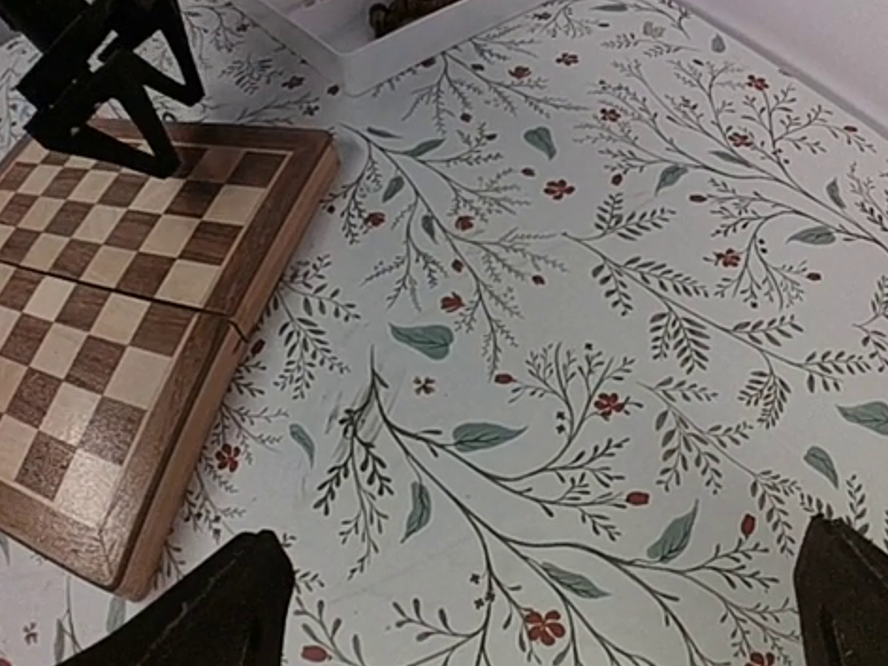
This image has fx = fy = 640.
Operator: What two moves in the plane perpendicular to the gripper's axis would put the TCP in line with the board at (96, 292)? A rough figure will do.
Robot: Left 24 centimeters, then down 7 centimeters.
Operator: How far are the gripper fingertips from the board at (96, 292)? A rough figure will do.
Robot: 32 centimeters.
